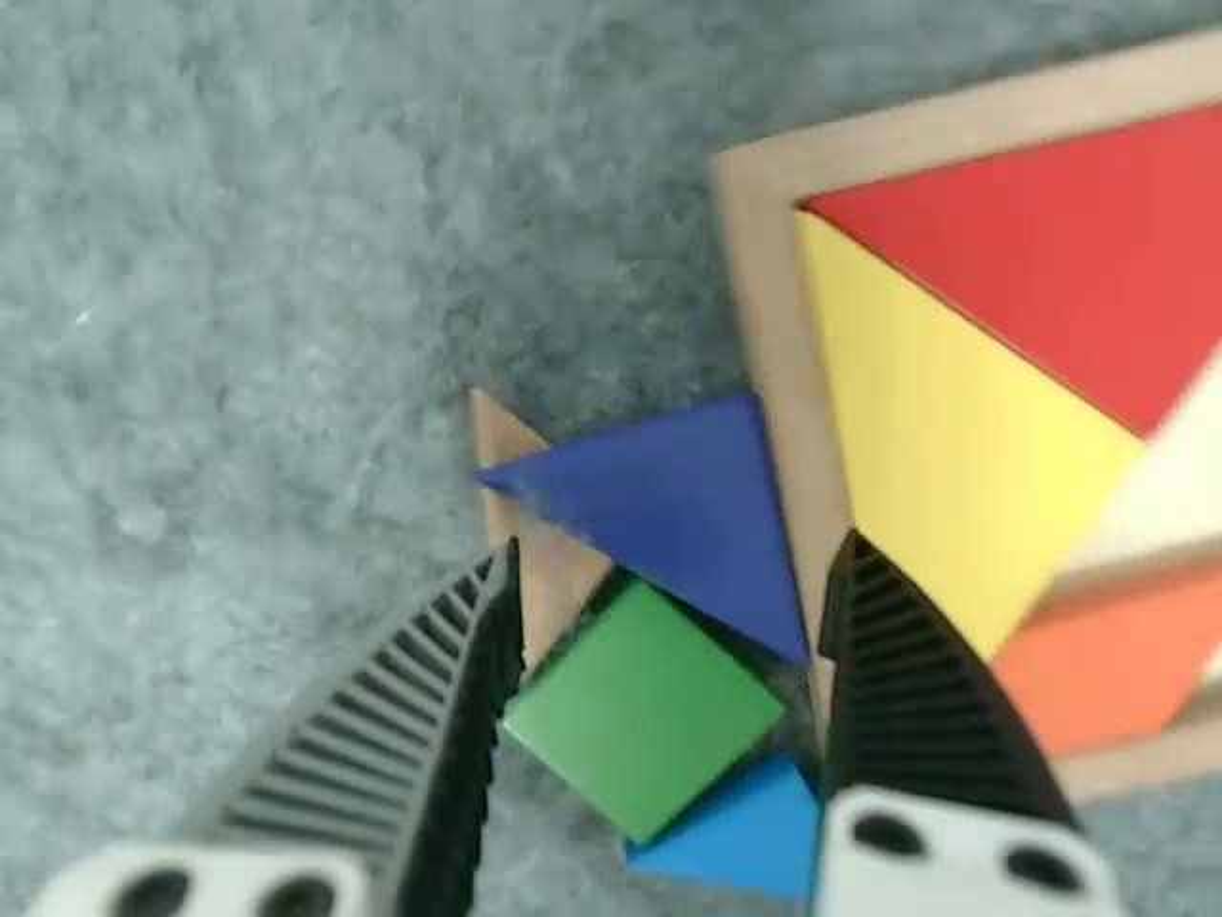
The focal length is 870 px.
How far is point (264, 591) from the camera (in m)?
0.15
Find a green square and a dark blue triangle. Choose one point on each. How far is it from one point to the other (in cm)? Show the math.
Green square: at (642, 707), depth ≈ 14.5 cm
Dark blue triangle: at (671, 507), depth ≈ 14.0 cm
Difference across the image ≈ 3.4 cm
Depth difference = 14.5 - 14.0 = 0.5 cm
Total distance = sqrt(difference across the image^2 + depth difference^2) = sqrt(3.4^2 + 0.5^2) = 3.4 cm
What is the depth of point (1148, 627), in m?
0.14
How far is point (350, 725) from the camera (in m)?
0.09
